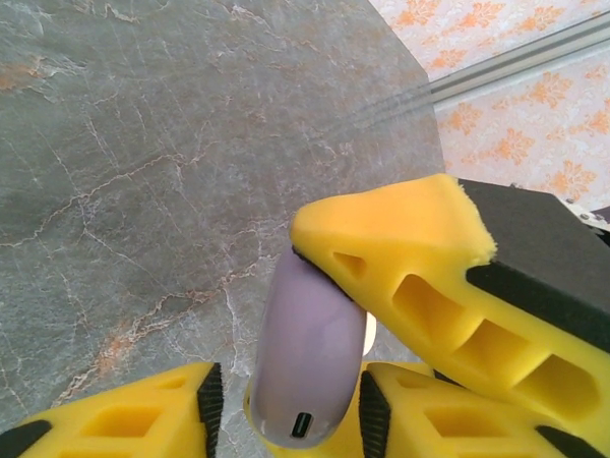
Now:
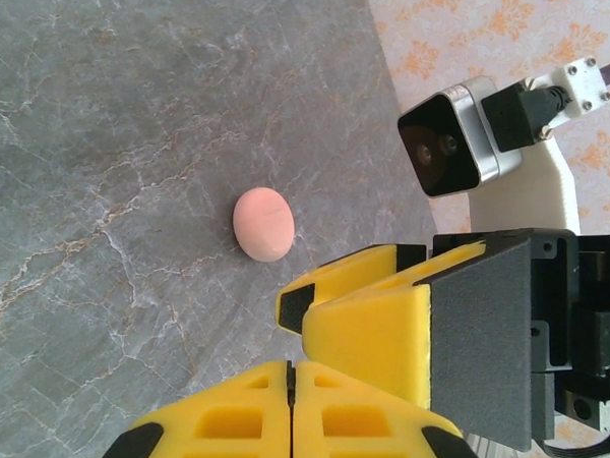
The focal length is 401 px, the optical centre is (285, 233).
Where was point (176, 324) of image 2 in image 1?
hidden
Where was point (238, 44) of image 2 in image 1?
[347, 151]
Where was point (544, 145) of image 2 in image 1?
moved
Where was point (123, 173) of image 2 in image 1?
[249, 239]
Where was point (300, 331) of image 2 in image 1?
hidden
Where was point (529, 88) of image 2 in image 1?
moved
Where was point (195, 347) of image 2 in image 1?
hidden
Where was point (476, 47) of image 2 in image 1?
hidden
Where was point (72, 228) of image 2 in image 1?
[202, 279]
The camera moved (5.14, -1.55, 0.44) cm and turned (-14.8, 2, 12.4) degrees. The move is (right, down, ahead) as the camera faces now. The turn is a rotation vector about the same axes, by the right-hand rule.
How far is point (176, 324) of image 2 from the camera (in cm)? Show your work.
Match in image 1: hidden, so can't triangulate
Depth by eye ≈ 21.1 cm
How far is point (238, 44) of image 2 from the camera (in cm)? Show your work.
Match in image 1: (347, 151)
Lens distortion: small
Without the rotation = (347, 151) rotated by (14.8, -2, -12.4) degrees = (305, 24)
Parallax in x = 305 − 238 = 67 px
Pixels from centre = 305 − 285 = 20 px
Depth = (focal length × move right − pixels from centre × move ahead) / parallax = (401 × 5.14 − 20 × 0.44) / 67 = (2061.14 − 8.8) / 67 = 2052.34 / 67 = 30.6 cm
